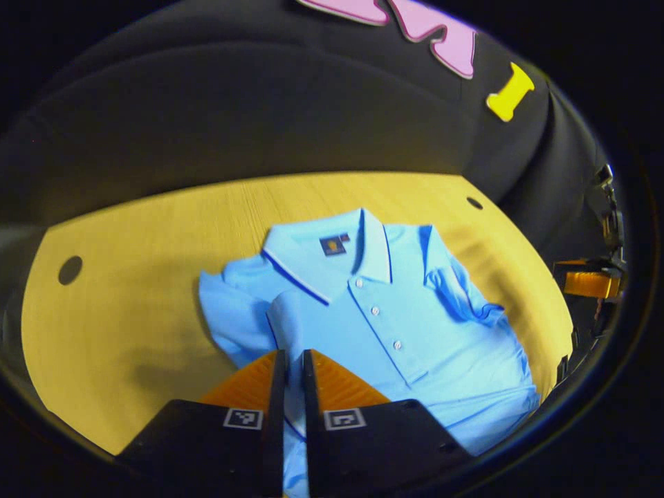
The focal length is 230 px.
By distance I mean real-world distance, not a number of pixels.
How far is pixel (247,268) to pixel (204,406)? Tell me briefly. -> Somewhere around 177 mm.
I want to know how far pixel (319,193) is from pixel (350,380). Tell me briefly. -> About 305 mm apart.
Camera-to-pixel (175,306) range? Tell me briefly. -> Around 171 mm.
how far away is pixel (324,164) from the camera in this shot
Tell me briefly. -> The depth is 354 mm.
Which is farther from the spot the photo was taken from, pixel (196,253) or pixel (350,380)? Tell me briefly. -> Pixel (196,253).
